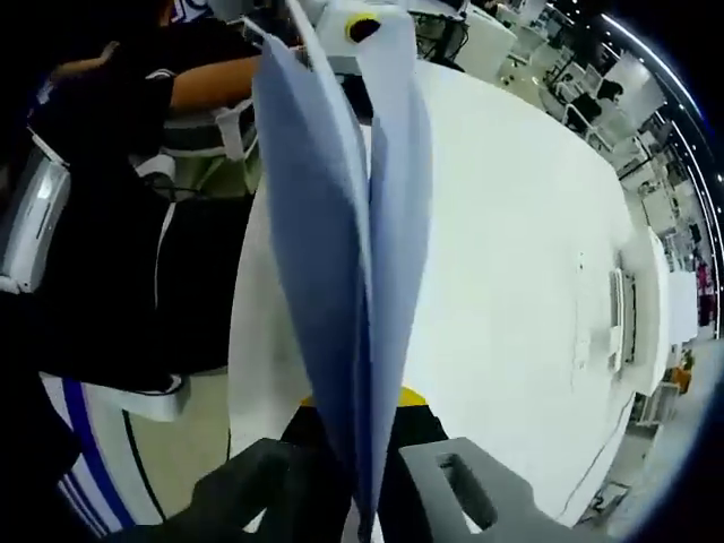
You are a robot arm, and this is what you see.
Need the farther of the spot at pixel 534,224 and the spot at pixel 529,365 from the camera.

The spot at pixel 534,224

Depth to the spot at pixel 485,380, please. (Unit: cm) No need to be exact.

Approx. 27 centimetres

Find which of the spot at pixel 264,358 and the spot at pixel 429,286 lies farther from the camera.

The spot at pixel 429,286

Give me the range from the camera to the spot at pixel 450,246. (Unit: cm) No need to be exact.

Approx. 30 centimetres

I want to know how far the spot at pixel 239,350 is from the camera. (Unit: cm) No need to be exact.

Approx. 25 centimetres

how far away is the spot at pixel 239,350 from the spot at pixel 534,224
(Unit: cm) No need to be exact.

Approx. 49 centimetres

